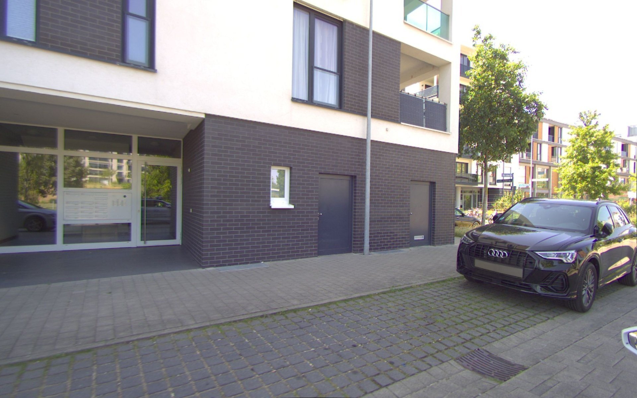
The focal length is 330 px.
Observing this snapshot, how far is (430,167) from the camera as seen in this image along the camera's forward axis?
10.4 m

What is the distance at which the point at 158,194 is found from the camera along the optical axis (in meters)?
16.4

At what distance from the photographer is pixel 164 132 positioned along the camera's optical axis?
29.6 ft

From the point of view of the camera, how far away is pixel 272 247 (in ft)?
24.2

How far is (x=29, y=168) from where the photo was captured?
1227cm

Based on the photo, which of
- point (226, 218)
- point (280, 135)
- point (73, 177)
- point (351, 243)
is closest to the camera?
point (226, 218)

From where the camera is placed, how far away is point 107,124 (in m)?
8.01

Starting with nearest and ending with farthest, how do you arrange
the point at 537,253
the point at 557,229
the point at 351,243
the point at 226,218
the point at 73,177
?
the point at 537,253, the point at 557,229, the point at 226,218, the point at 351,243, the point at 73,177

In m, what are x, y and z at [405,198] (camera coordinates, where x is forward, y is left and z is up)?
(9.77, -2.53, 0.07)

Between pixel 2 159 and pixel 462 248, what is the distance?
12675 mm

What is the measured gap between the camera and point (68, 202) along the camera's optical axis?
820cm

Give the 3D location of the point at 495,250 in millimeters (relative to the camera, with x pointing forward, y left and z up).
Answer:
(5009, -2684, -718)

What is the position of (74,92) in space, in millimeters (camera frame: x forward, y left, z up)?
(5333, 4021, 1719)

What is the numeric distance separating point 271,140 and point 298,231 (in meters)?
2.10

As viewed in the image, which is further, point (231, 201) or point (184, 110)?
point (231, 201)

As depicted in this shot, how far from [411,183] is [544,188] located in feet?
159

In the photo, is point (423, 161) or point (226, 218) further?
point (423, 161)

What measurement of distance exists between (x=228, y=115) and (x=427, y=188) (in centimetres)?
671

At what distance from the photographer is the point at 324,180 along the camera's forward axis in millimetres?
8287

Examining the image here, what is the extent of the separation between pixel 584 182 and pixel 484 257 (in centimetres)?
2716

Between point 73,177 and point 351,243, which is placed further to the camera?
point 73,177

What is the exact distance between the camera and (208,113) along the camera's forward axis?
21.4ft

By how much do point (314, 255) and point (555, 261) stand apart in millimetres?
4765
